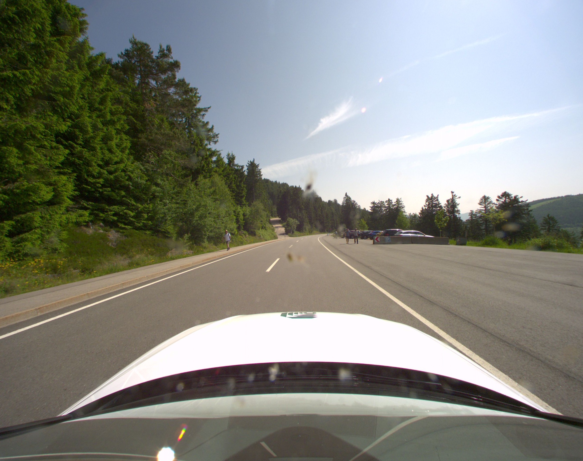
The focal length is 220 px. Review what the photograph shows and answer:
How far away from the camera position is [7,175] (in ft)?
24.9

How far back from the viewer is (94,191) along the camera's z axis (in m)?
12.8

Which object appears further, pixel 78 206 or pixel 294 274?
pixel 78 206

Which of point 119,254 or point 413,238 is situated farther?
point 413,238

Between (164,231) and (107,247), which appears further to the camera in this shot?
(164,231)

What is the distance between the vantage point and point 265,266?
9.47 metres

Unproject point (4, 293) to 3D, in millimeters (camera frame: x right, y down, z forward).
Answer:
(-8578, 1878, 6420)

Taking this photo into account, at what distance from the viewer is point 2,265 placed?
695 cm

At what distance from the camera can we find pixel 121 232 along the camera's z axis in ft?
45.0

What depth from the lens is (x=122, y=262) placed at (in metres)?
11.0

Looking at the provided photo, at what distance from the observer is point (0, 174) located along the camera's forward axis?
8004 mm

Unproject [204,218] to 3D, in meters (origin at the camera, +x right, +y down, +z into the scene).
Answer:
(-8.10, -0.97, 19.30)

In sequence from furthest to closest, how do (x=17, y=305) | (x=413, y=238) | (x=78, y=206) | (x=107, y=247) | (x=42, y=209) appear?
(x=413, y=238) > (x=78, y=206) > (x=107, y=247) > (x=42, y=209) > (x=17, y=305)

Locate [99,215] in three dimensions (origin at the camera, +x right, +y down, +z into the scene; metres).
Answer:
(-11.57, -0.78, 12.85)

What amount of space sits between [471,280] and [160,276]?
10061 millimetres

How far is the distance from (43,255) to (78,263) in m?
1.09

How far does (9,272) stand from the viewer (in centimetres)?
706

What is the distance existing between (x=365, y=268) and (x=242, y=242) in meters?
21.5

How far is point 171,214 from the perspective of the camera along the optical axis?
16877 mm

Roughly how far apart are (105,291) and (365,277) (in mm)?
7441

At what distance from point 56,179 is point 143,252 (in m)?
5.16

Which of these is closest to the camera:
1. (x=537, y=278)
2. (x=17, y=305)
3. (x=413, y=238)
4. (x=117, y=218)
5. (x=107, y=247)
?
(x=17, y=305)

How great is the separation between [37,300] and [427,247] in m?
20.9
